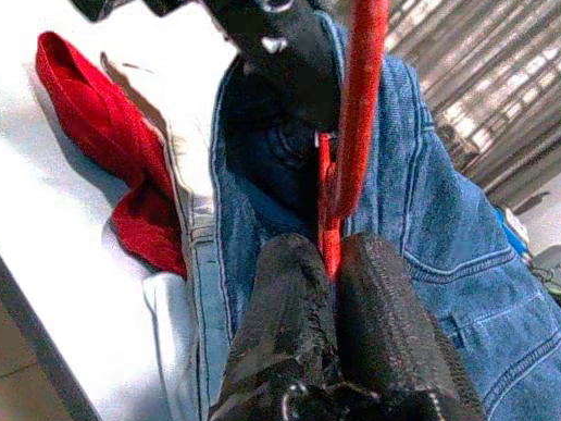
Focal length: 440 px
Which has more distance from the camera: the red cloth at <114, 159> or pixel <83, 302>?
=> the red cloth at <114, 159>
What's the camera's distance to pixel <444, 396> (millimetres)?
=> 55mm
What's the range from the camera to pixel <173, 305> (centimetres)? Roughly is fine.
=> 24cm
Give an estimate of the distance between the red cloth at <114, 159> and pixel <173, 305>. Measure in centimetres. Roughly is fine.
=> 12cm
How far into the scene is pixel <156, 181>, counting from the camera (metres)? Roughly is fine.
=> 0.30m
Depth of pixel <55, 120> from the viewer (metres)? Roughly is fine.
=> 0.30m
